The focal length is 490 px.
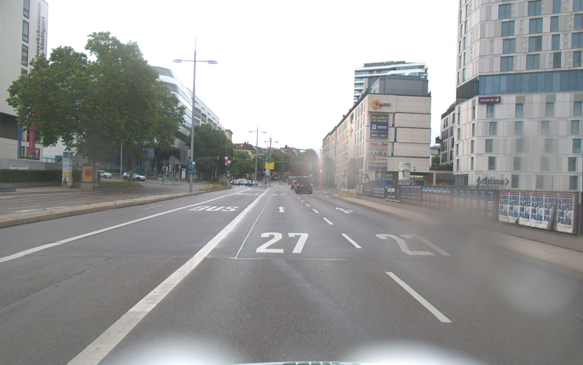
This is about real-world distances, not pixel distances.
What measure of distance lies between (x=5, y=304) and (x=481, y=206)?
13.8 meters

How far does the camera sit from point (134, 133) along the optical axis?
58.6 metres

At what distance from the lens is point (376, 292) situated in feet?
22.5

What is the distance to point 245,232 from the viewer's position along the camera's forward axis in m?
14.3

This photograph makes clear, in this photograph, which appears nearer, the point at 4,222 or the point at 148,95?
the point at 4,222

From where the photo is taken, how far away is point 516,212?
13597 mm

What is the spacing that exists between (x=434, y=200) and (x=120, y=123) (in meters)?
42.0

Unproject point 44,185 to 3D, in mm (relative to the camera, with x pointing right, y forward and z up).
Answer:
(-29021, 56420, -622)

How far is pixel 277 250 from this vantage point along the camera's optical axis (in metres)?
10.8

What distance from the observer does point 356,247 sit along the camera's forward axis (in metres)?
11.4

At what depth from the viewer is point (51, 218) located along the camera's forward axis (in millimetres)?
17211

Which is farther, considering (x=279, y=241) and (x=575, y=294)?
(x=279, y=241)

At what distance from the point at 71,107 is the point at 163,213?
3907cm

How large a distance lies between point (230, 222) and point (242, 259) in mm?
7944

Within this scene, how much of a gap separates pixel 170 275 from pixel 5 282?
7.69 feet

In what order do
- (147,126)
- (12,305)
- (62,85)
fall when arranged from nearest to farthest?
(12,305), (62,85), (147,126)

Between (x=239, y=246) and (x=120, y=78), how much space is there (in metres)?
46.7

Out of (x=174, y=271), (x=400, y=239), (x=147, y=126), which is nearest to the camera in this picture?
(x=174, y=271)

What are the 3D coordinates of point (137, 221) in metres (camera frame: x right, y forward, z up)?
(-5.60, 17.32, -1.40)

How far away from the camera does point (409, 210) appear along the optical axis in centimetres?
2385

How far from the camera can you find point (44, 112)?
52.0m

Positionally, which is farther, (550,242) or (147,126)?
(147,126)

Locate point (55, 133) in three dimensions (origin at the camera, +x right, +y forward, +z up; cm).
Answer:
(-2560, 5216, 471)
